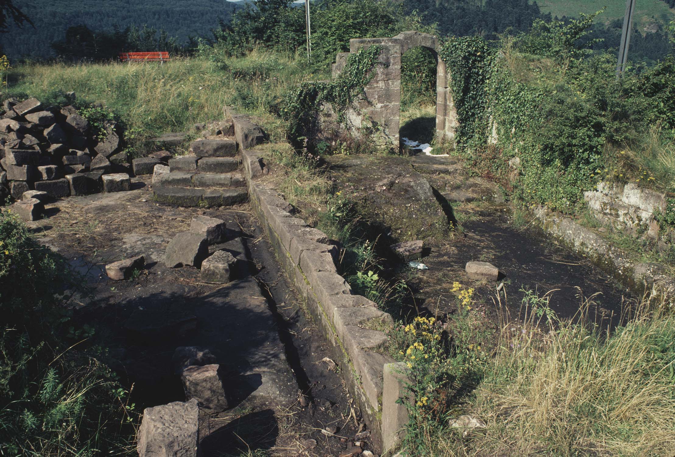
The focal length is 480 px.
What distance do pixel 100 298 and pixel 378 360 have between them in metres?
2.83

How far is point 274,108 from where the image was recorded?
9.80 metres

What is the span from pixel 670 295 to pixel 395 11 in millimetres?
16288

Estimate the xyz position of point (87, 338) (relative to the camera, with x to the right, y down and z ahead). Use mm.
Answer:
(-1701, 750, 3270)

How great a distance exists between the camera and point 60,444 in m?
2.40

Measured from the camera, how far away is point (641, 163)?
277 inches

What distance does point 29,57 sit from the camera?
727 inches

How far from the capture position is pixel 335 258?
16.3 feet

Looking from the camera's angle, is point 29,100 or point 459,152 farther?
point 459,152

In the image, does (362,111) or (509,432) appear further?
(362,111)

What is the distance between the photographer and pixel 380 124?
1070cm

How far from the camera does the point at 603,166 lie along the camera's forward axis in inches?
297

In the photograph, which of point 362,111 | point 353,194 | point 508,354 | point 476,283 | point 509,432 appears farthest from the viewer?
point 362,111

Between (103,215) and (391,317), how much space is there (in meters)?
4.86

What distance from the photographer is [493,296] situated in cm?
611

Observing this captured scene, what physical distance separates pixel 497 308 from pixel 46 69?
13027 mm

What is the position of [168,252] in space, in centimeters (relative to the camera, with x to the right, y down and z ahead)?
(-183, 26, 520)

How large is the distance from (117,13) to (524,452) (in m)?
61.3

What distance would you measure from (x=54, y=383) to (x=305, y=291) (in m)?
2.29

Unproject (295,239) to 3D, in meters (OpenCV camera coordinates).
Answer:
(-0.43, 0.11, 4.93)

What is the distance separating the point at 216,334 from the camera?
13.1 ft

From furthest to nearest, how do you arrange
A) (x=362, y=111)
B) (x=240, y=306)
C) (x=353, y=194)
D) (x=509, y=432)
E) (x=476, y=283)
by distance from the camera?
(x=362, y=111), (x=353, y=194), (x=476, y=283), (x=240, y=306), (x=509, y=432)
